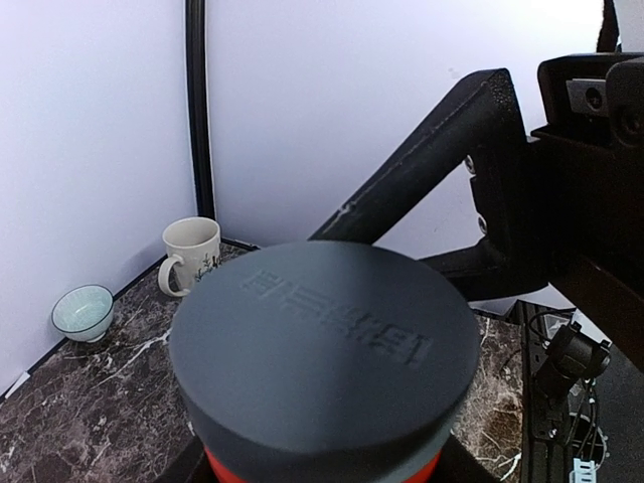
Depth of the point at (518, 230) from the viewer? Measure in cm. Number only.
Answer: 8.7
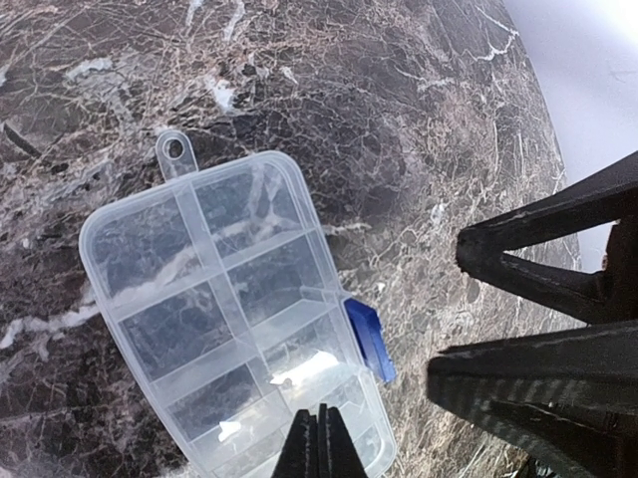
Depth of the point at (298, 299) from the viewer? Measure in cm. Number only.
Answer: 12.0
